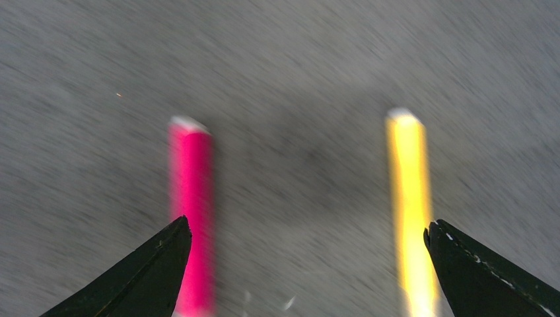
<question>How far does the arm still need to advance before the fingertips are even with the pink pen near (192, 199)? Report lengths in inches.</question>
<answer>4.9 in.</answer>
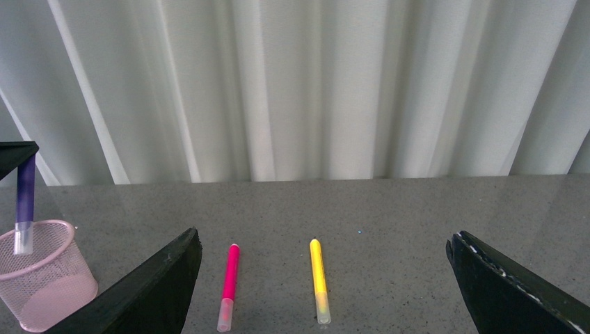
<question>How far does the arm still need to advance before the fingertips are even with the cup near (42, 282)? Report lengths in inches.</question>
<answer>8.9 in.</answer>
